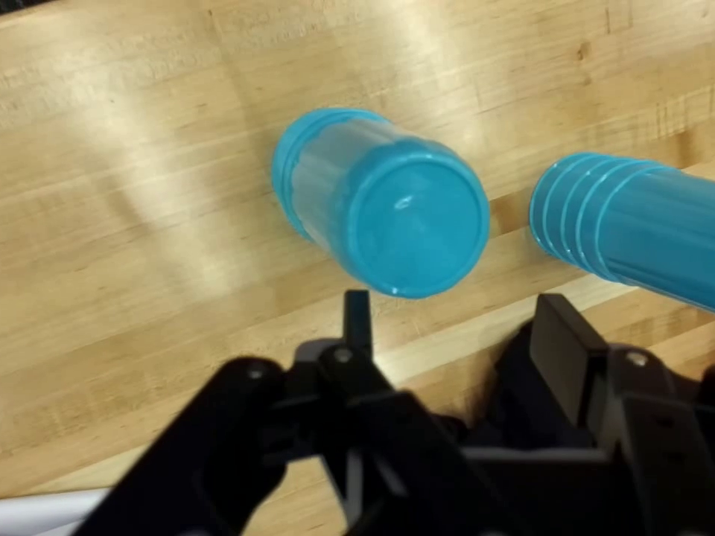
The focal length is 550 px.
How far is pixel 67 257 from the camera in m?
0.316

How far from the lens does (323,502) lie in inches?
15.83

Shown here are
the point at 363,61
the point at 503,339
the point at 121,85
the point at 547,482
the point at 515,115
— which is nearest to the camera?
the point at 547,482

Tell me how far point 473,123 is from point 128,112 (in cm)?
20.4

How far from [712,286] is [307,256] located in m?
0.216

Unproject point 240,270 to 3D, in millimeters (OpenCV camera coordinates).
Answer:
(-72, 2, 340)

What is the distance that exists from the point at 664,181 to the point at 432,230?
6.06 inches

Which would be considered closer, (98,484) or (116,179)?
(116,179)

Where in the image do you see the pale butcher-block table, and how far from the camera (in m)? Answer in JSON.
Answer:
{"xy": [106, 298], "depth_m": 0.327}

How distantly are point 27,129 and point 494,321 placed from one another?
31.1 centimetres

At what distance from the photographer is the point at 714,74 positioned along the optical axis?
14.55 inches

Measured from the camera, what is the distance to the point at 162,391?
13.82 inches

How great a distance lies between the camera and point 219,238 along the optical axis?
33.1cm

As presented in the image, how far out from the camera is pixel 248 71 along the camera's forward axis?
30.8cm

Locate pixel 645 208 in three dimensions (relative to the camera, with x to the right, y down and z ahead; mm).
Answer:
(146, -30, 276)

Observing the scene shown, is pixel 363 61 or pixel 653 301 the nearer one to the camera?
pixel 363 61

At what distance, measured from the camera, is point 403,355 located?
38.1 centimetres

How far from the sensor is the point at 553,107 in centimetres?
35.2
